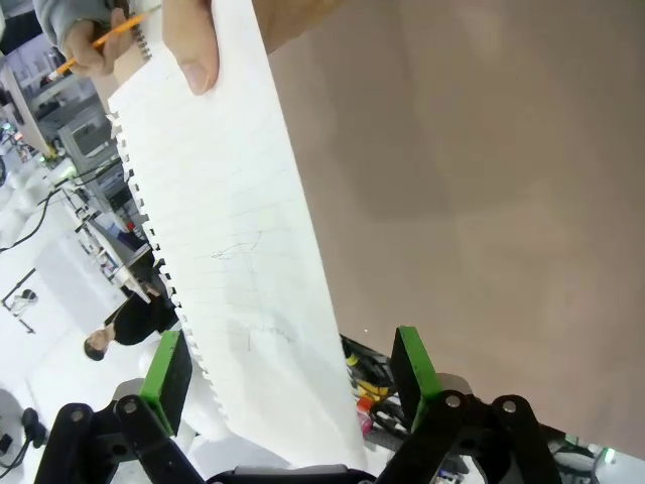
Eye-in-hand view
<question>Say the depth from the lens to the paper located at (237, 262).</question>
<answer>150 millimeters</answer>
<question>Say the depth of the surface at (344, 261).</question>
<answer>389 millimeters</answer>
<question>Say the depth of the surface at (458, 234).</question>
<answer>266 millimeters</answer>
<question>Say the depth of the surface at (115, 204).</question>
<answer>1962 millimeters</answer>
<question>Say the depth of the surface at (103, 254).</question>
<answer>2036 millimeters</answer>
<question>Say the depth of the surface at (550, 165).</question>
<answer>183 millimeters</answer>
